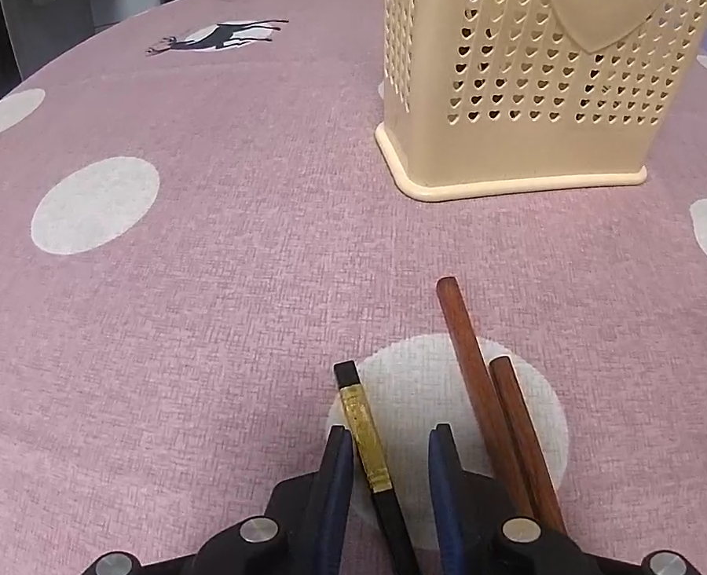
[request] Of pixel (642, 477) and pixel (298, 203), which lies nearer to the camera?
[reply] pixel (642, 477)
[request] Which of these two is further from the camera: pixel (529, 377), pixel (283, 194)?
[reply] pixel (283, 194)
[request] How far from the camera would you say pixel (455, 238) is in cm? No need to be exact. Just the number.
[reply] 18
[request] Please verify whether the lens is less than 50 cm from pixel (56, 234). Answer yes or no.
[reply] yes
